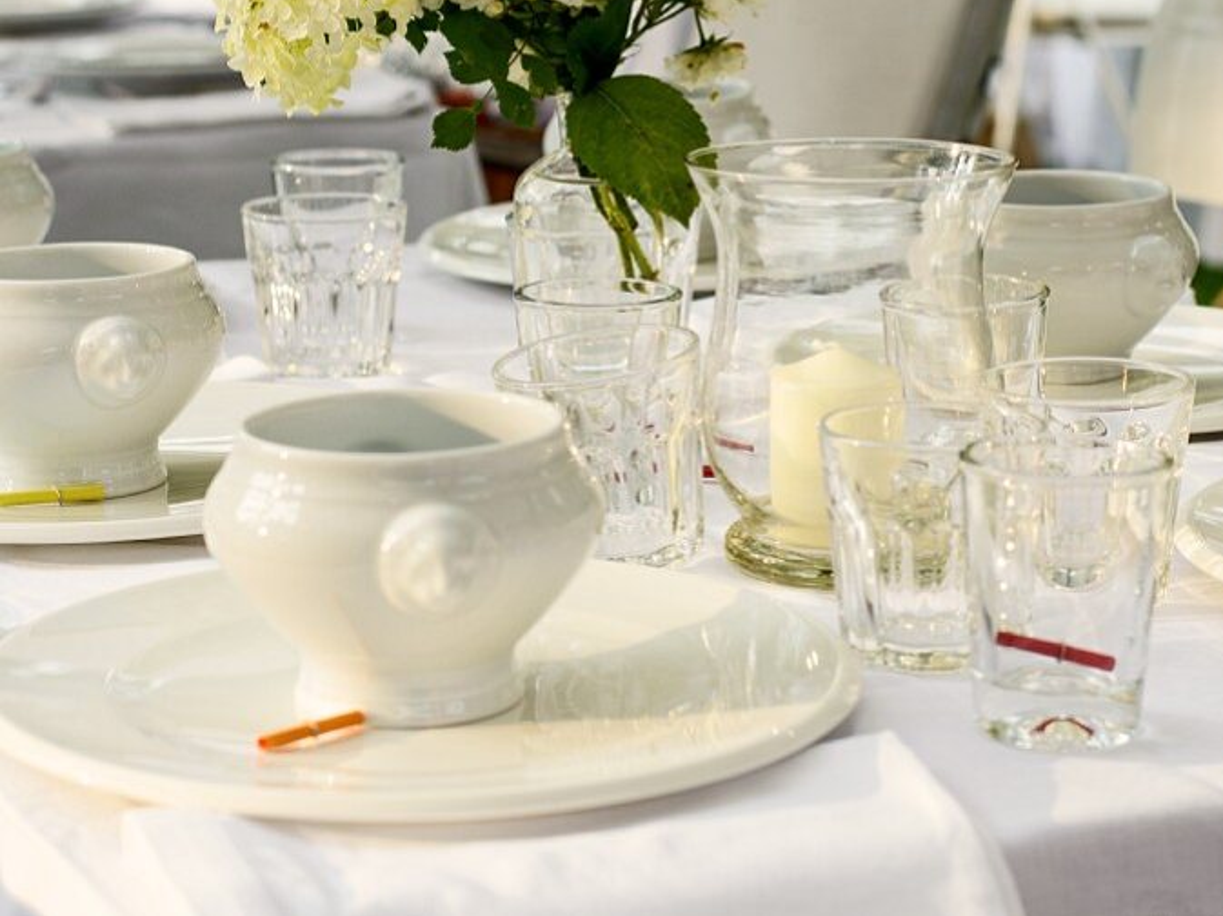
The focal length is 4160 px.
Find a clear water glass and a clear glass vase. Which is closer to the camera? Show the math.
Clear water glass: at (1067, 584), depth ≈ 133.3 cm
Clear glass vase: at (820, 311), depth ≈ 154.5 cm
Compare the depths: 133.3 < 154.5
Closer: clear water glass
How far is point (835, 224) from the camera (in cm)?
154.3
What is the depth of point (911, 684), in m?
1.388
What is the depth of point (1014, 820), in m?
1.277
